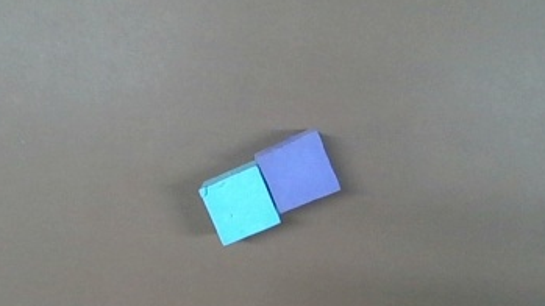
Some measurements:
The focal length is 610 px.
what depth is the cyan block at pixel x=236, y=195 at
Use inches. 22.2 inches.
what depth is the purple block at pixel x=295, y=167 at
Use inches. 22.0 inches.
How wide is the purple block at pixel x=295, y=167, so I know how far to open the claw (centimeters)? 5.9 centimeters.
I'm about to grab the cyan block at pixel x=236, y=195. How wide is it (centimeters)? 5.8 centimeters.
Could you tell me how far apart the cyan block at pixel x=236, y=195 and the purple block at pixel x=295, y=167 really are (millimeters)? 61 millimeters.
